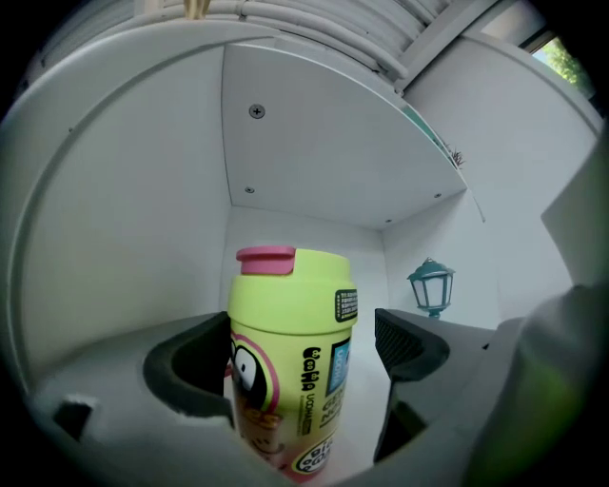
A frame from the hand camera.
Which is farther away in this picture, the spot at pixel (178, 256) or the spot at pixel (287, 229)?
=> spot at pixel (287, 229)
Give an estimate of the distance between the spot at pixel (258, 154) and the spot at pixel (178, 256). Answer in meters. Leave out the unit.
=> 0.140
Not the pixel distance, the real one: how far is the spot at pixel (311, 212) from the spot at pixel (287, 229) (meters)? Leave out the unit.
=> 0.060
